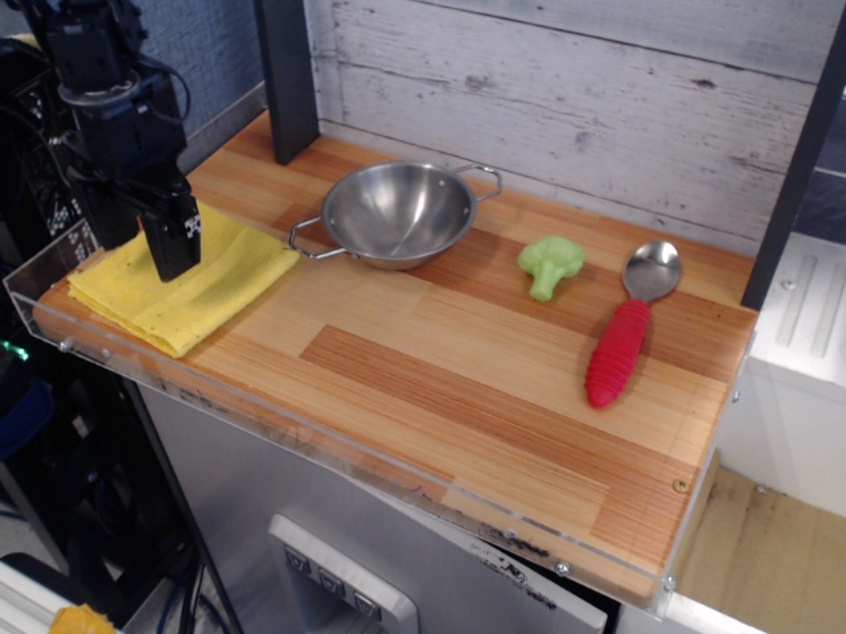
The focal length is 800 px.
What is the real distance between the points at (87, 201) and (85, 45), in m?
0.11
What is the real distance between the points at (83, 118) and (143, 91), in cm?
3.4
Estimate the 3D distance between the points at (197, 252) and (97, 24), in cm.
13.5
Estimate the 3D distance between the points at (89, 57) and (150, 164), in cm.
6.4
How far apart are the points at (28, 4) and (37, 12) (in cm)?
1.7
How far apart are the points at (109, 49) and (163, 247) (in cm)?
10.5
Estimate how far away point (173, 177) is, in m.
0.43
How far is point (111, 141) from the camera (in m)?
0.42
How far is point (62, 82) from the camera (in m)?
0.41
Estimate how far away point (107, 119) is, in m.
0.41
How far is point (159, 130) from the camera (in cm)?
43.8
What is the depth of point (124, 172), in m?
0.43
